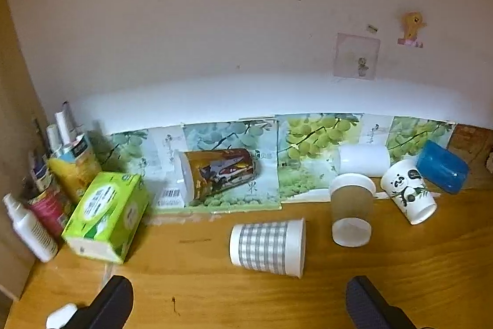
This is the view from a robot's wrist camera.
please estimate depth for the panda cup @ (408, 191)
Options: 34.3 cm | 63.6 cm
34.3 cm
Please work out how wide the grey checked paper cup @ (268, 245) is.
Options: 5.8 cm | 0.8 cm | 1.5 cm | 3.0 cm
5.8 cm
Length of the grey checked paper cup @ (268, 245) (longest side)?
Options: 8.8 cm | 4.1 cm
8.8 cm
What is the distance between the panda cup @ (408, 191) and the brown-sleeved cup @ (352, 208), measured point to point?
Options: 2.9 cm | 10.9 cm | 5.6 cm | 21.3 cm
10.9 cm
